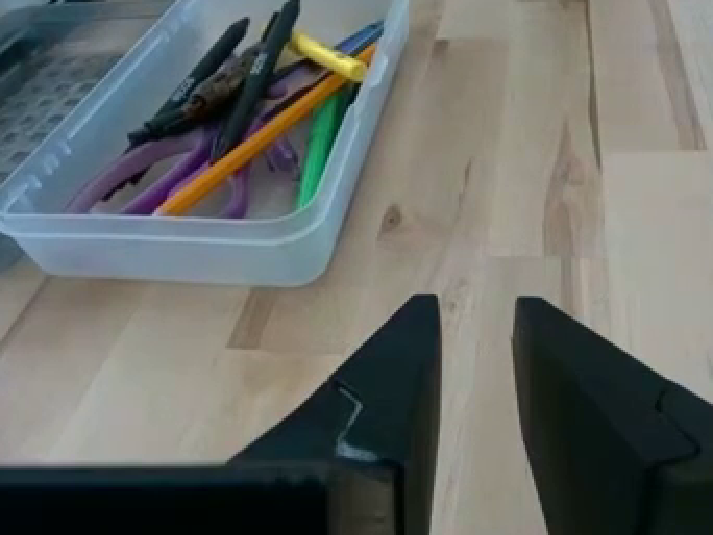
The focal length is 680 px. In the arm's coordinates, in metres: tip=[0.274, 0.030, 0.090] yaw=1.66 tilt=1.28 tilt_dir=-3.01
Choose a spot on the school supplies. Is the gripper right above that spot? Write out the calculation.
School supplies: at (238, 111)
Where the gripper would land: below the picture
Offset right in the picture: about -0.098 m
Offset up in the picture: about 0.193 m
Picture right, in the arm's axes = (cos(yaw), sin(yaw)) = (cos(1.66), sin(1.66)) = (-0.089, 0.996)
Picture up, in the arm's axes = (-sin(yaw), cos(yaw)) = (-0.996, -0.089)
Move = offset right * picture right + offset up * picture up = -0.098 * (-0.089, 0.996) + 0.193 * (-0.996, -0.089) = (-0.184, -0.115) m
New position = tip + move = (0.274, 0.030) + (-0.184, -0.115) = (0.090, -0.085) m
Length of the move = sqrt((-0.184)^2 + (-0.115)^2) = 0.217 m
Lined up (within 0.02 m)? 0.217 >= 0.02, so no
